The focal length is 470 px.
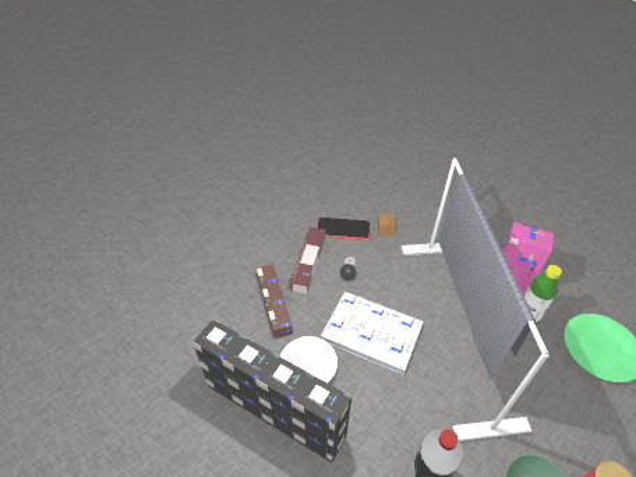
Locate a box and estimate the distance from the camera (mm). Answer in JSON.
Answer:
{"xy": [307, 261], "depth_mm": 1205}

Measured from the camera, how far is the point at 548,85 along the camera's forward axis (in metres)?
1.91

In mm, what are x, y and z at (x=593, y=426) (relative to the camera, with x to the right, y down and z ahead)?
(576, 392, 955)

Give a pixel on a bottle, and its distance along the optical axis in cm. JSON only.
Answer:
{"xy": [543, 292], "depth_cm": 102.9}

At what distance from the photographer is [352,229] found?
132.4 cm

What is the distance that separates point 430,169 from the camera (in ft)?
4.99

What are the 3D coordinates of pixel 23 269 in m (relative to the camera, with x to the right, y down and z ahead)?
(-0.740, 0.079, 1.232)

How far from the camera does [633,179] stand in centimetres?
150.1

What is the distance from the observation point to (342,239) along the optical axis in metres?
1.31

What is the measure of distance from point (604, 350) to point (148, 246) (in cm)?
117.1

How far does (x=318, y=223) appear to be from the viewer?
1.34 metres

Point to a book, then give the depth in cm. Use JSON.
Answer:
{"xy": [373, 332], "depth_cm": 108.4}

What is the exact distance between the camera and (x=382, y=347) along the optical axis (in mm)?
1057

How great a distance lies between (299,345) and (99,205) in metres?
0.75

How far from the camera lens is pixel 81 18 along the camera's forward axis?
88.17 inches

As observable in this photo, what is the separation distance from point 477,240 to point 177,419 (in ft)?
2.31

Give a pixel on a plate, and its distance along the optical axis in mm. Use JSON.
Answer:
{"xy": [604, 347], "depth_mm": 1073}

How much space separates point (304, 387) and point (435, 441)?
0.24 metres

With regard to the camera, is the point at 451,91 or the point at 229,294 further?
the point at 451,91
